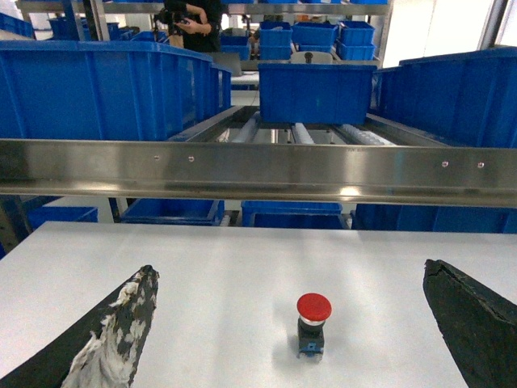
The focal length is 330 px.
Break down the path from the hand to the red button near (312, 322) into its three gripper-frame parts. Report lengths in millimetres. Answer in JSON. Positive means right and up and forward. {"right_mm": 43, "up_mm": -223, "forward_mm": 162}
